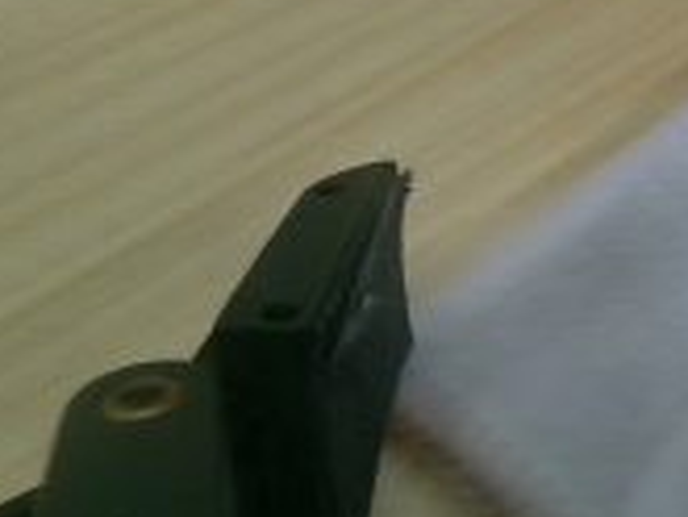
At what distance from the camera does the surface at (114, 352) appear? (Unit: m) Just the number.
0.118
The surface at (114, 352) from the surface at (473, 489), distance? (Unit: m) Just the number.
0.046
Give me the range from the camera to the surface at (56, 214). (Unit: m) Just the number.
0.125
Under 0.091 m from the camera, the surface at (164, 206)? Answer yes or no.
no
What's the depth to the surface at (360, 181)? (Unit: m) Just the number.
0.096
